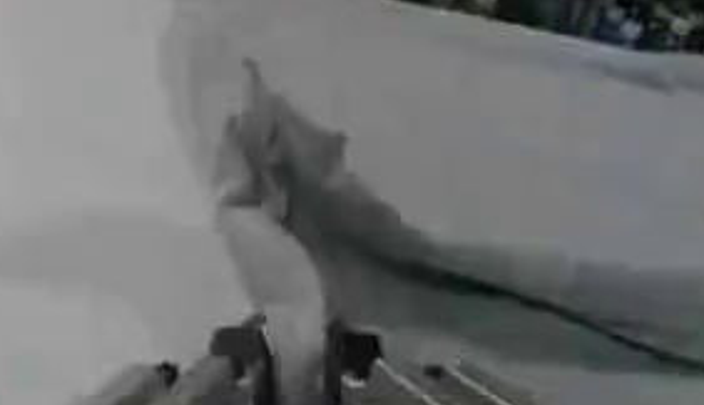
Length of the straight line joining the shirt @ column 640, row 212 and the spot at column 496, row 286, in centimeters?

12.1

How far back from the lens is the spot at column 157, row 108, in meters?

0.319

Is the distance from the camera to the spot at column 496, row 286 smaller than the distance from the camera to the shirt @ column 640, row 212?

yes

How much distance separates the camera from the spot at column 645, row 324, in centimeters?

28.4

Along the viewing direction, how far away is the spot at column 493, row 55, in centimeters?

47.7

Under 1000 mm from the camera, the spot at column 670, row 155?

yes

